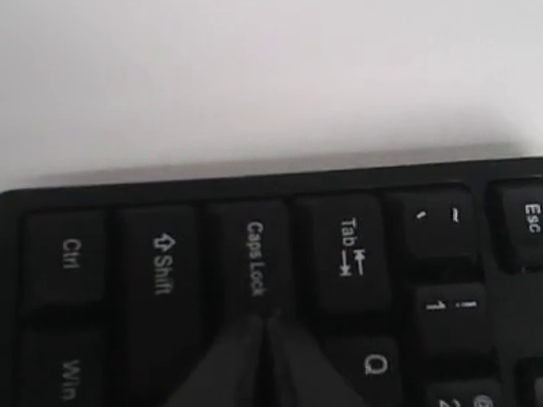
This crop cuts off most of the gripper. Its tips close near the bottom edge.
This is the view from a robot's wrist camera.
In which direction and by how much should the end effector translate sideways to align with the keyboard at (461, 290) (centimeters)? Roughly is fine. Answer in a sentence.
My estimate is 4 cm to the right.
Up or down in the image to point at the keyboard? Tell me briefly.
Up, as the camera sees it.
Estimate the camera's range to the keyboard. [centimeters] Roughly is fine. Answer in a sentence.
I'd say 13 cm.
